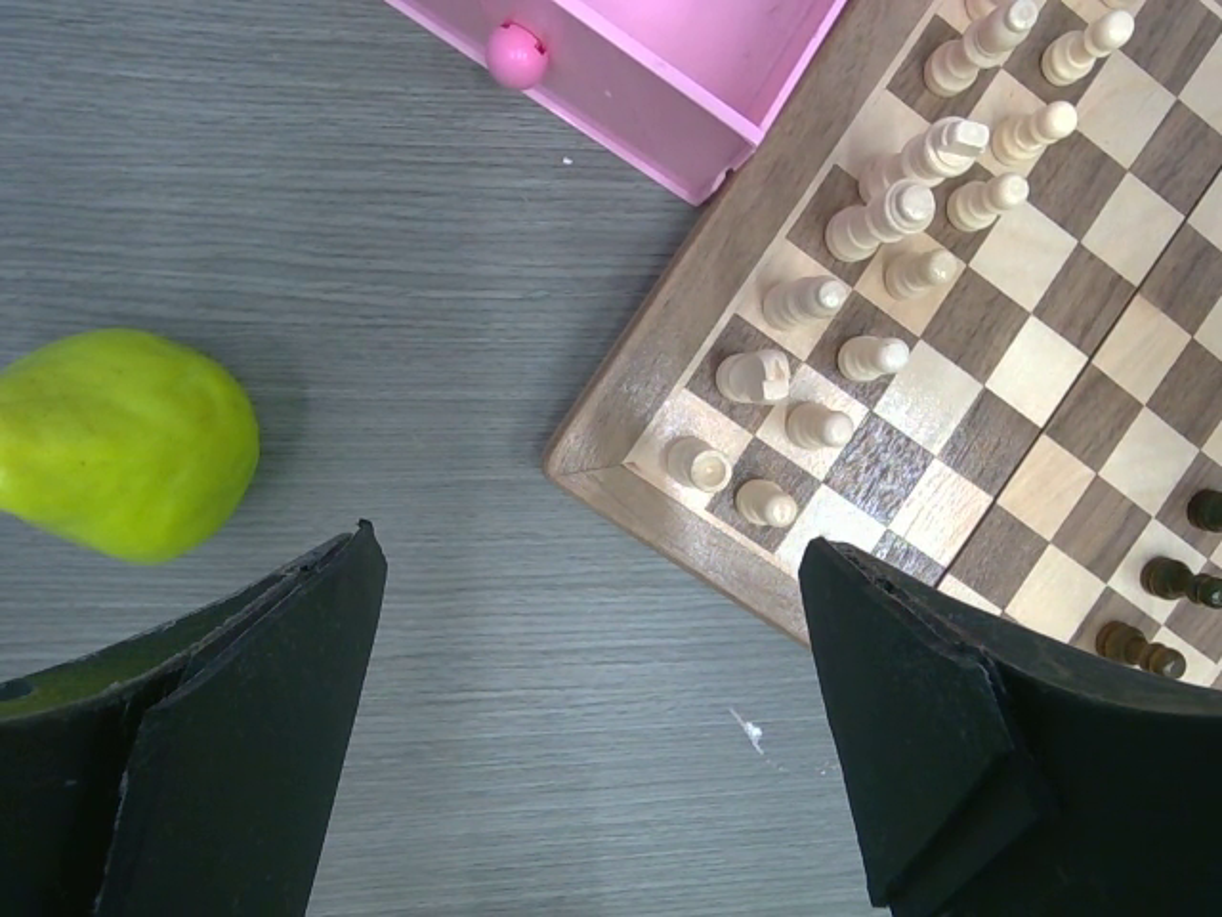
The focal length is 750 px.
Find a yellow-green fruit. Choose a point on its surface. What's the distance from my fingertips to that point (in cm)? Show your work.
Where the fingertips would meet: at (595, 554), depth ≈ 14.9 cm
Yellow-green fruit: at (125, 440), depth ≈ 19.5 cm
Forward = object depth − fingertip depth = 19.5 − 14.9 = 4.6 cm
Right of the fingertips ≈ -12.5 cm
Down from the fingertips ≈ -2.4 cm
Straight-line distance = √(forward² + right² + down²) = √(4.6² + (-12.5)² + (-2.4)²) = 13.5 cm
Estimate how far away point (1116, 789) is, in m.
0.063
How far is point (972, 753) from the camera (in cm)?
8.6
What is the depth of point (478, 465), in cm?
27.2
